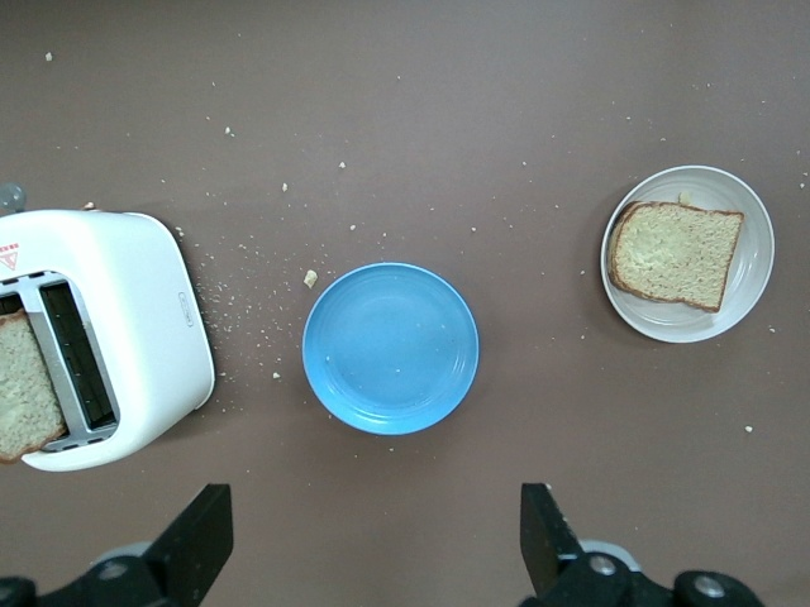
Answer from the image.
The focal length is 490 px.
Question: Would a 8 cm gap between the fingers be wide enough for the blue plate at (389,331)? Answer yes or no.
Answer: No.

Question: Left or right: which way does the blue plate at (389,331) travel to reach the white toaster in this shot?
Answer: Left.

